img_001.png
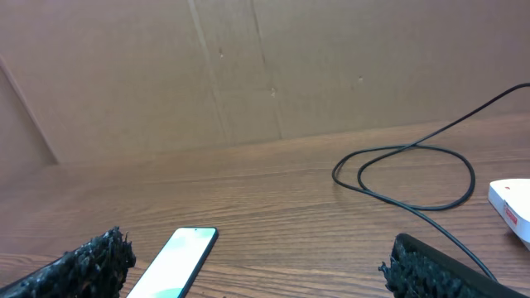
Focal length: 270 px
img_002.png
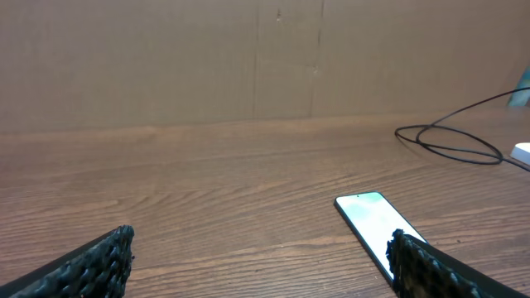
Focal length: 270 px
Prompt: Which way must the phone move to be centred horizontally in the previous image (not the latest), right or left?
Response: right

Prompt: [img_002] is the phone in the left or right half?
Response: right

